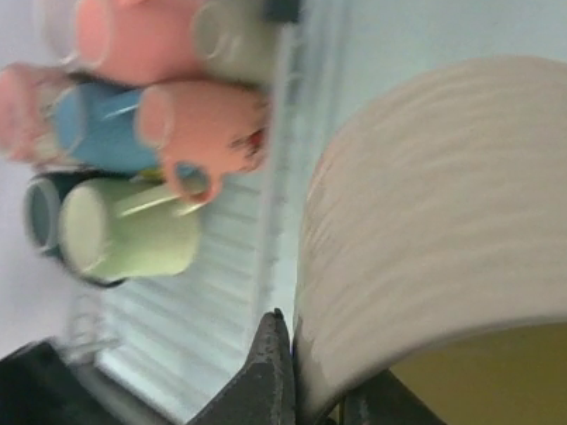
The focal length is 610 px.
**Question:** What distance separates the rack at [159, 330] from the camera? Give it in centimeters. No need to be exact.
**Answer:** 68 cm, roughly.

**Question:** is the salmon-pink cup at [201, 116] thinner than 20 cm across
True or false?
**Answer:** True.

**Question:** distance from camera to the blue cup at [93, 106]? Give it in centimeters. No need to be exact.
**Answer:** About 46 cm.

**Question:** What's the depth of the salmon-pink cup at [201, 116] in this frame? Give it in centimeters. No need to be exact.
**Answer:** Around 42 cm.

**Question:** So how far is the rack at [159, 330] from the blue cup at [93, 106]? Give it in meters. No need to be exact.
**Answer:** Just about 0.29 m.

